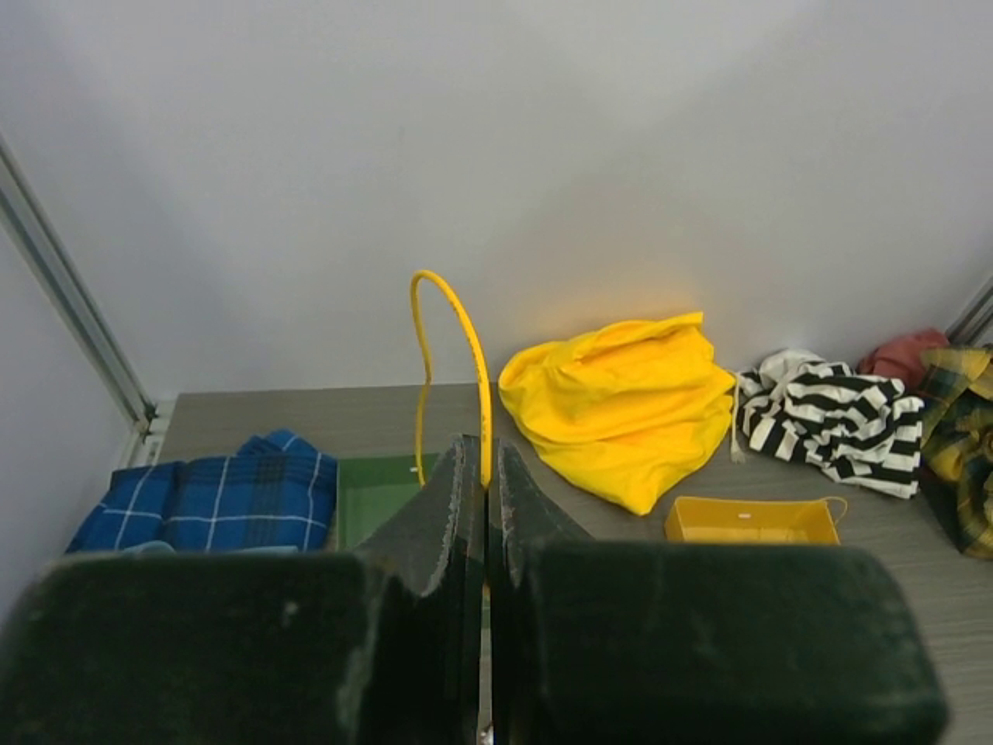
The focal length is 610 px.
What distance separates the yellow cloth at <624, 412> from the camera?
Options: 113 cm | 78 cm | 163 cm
78 cm
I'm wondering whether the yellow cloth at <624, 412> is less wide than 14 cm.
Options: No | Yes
No
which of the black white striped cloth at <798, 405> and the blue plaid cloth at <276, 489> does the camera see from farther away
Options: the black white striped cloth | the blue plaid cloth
the black white striped cloth
